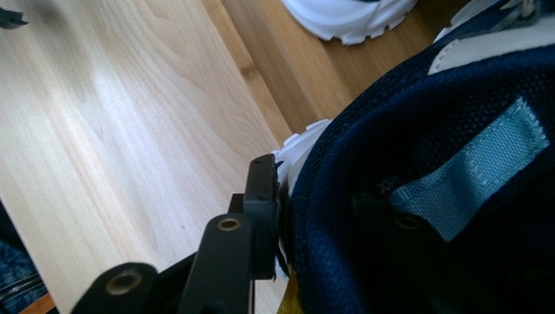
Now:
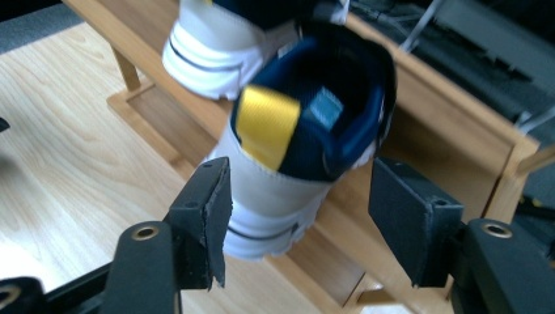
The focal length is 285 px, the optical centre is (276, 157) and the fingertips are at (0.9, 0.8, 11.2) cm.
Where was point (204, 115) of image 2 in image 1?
[300, 59]
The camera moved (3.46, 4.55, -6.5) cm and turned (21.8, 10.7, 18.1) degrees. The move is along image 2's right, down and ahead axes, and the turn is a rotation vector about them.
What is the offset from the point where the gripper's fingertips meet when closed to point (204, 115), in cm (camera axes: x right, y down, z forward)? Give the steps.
Same point in image 1: (300, 59)
Lens distortion: small
Without the rotation = (300, 59) rotated by (-21.8, -10.7, -18.1) degrees = (233, 175)
Disparity in y = 175 - 115 = 60 px
Pixels from centre = 175 - 157 = 18 px
Depth = (focal length * move down - pixels from centre * move ahead) / disparity = (285 * 4.55 - 18 * (-6.5)) / 60 = (1296.75 - (-117)) / 60 = 1413.75 / 60 = 23.6 cm
Right of the camera = (x - centre x) * depth / focal length = (204 - 276) * 23.6 / 285 = -6.0 cm
Down from the camera = (y - centre y) * depth / focal length = (115 - 157) * 23.6 / 285 = -3.5 cm
Offset = (right, down, depth) - fingertips = (-6.0, -3.5, 23.6) - (0.9, 0.8, 11.2) = (-6.9, -4.3, 12.4) cm
Between the fingers? no
